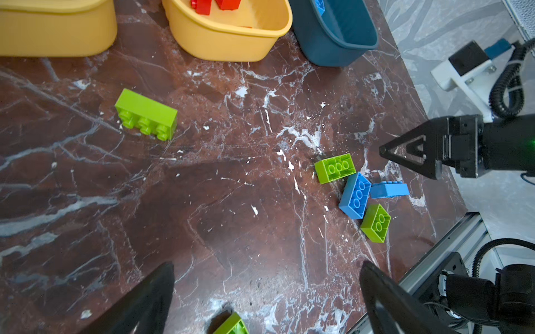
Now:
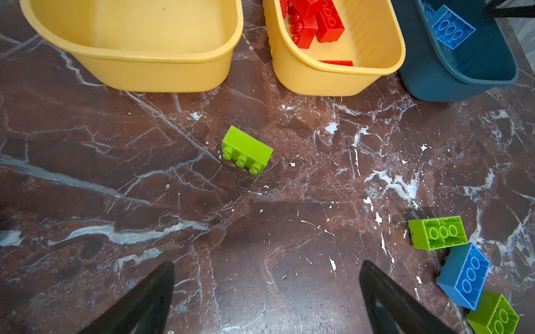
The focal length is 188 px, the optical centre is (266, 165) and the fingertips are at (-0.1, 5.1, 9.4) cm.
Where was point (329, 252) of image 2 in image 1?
[250, 200]
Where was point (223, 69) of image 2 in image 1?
[107, 29]
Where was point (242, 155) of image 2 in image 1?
[142, 118]
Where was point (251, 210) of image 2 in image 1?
[166, 175]
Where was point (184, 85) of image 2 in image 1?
[52, 45]
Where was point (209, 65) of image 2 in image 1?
[80, 19]
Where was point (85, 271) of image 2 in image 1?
out of view
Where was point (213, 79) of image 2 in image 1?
[95, 40]
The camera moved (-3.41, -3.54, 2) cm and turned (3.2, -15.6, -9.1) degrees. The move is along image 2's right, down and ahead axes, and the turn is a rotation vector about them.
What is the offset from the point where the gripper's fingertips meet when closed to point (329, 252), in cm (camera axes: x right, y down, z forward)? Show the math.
Match in image 1: (250, 200)
Lens distortion: small, but non-square pixels can throw off triangulation
Estimated depth ≈ 21.2 cm
Right of the camera ≈ 7.1 cm
Down from the camera ≈ 9.1 cm
From the fingertips = (right, down, depth) − fingertips = (7.1, 9.1, 21.2) − (-0.1, 5.1, 9.4) = (7.2, 4.0, 11.8) cm
Between the fingers? no
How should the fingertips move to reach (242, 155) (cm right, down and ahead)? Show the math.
Match in image 1: (142, 118)
Lens distortion: small, but non-square pixels can throw off triangulation
Estimated depth ≈ 18.6 cm
Right of the camera = (x − centre x) × depth / focal length = (242 − 266) × 18.6 / 188 = -2.4 cm
Down from the camera = (y − centre y) × depth / focal length = (155 − 165) × 18.6 / 188 = -1.0 cm
From the fingertips = (right, down, depth) − fingertips = (-2.4, -1.0, 18.6) − (-0.1, 5.1, 9.4) = (-2.3, -6.1, 9.2) cm
Between the fingers? no
